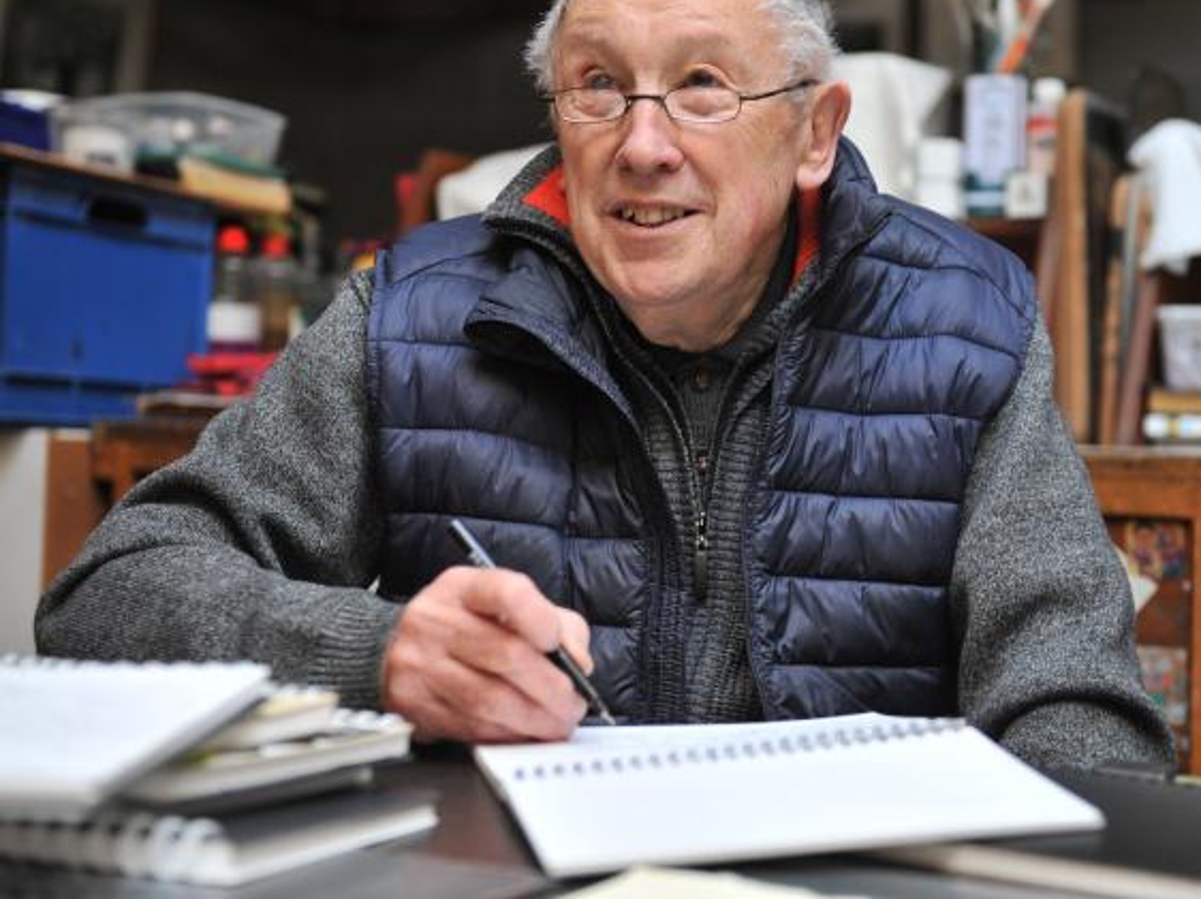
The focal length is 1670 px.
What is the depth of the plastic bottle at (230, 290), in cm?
344.3
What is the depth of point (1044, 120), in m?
2.686
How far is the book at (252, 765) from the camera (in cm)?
75.6
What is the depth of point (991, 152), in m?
2.707
